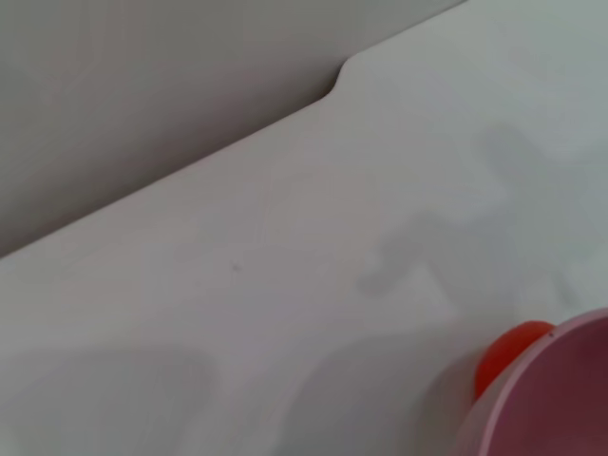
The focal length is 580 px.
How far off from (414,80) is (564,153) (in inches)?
5.01

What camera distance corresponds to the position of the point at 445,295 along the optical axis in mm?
350

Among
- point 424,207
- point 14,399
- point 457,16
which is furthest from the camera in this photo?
point 457,16

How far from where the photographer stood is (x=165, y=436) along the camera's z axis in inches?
11.00

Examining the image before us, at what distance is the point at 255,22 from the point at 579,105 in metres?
0.28

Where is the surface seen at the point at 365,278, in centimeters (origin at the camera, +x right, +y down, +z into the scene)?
(4.1, 2.9, 34.9)

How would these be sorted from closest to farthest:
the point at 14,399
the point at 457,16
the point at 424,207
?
1. the point at 14,399
2. the point at 424,207
3. the point at 457,16

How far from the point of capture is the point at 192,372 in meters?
0.30

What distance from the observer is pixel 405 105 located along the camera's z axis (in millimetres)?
448

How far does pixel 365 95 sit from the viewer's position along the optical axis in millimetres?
449

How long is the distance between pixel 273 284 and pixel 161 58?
0.14 m

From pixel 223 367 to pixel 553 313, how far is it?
0.20m

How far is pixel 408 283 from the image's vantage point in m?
0.35

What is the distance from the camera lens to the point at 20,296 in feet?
1.01

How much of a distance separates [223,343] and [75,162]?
139mm

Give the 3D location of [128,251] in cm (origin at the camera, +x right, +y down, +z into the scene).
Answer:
(-9.8, 1.2, 33.6)

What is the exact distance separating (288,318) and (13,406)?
0.14m

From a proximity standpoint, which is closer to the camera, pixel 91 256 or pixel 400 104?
pixel 91 256

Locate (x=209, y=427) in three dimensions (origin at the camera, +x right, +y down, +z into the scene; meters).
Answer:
(-0.043, 0.096, 0.285)

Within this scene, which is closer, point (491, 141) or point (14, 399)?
point (14, 399)

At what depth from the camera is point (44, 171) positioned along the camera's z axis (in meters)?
0.33

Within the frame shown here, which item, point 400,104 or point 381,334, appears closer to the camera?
point 381,334

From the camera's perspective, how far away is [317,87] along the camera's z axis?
47.0 cm
